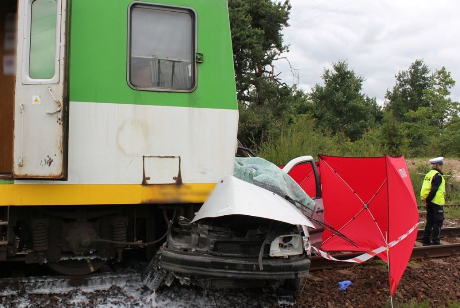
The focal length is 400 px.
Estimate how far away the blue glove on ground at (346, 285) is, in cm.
504.7
